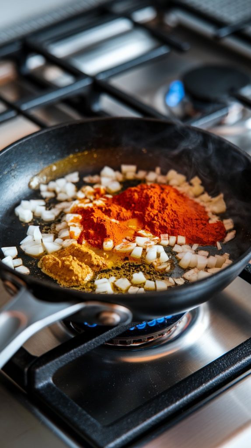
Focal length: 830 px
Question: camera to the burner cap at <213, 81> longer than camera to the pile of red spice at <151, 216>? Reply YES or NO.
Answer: YES

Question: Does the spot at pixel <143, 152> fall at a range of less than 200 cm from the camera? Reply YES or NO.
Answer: YES

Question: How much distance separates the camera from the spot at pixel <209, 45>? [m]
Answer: 1.065 m

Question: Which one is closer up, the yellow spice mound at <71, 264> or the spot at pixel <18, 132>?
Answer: the yellow spice mound at <71, 264>

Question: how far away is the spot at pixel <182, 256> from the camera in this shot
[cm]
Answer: 68.7 cm

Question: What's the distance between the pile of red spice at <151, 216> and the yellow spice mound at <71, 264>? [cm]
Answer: 9.6 cm

